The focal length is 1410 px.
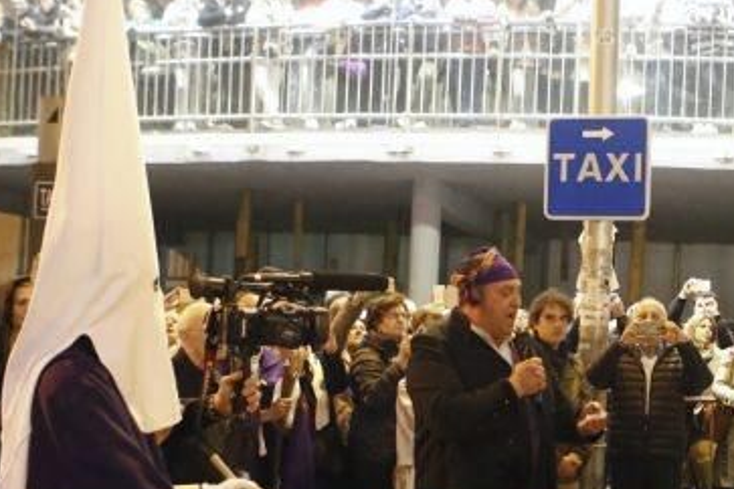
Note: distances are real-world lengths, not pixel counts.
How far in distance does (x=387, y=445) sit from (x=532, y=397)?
8.90 feet

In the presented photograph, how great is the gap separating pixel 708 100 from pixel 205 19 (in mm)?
6544

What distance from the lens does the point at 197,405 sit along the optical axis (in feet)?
16.6

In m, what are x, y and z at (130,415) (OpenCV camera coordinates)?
(-0.61, 0.45, 3.71)

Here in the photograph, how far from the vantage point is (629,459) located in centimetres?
897

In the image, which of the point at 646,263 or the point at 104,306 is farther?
the point at 646,263

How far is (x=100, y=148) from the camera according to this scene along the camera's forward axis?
3874 millimetres

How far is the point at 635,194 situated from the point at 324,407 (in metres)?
2.44

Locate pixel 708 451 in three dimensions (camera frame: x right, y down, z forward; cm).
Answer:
(269, 163, 1086)

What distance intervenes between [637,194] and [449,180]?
9.25 m

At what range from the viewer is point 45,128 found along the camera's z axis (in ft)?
29.3

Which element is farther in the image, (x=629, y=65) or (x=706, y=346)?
(x=629, y=65)

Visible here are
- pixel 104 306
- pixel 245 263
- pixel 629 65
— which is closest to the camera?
pixel 104 306

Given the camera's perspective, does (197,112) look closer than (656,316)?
No

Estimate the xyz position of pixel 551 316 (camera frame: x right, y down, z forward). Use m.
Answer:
(0.98, 0.38, 7.46)

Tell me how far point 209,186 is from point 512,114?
205 inches

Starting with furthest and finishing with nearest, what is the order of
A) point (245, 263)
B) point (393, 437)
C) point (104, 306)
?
point (245, 263) → point (393, 437) → point (104, 306)

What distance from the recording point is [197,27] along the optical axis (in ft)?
60.3

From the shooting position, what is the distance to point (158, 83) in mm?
18472

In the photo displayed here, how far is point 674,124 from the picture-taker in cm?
1633

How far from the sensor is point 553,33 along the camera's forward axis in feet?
54.9

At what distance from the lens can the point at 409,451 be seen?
7647 mm

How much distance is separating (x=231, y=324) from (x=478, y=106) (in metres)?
11.6
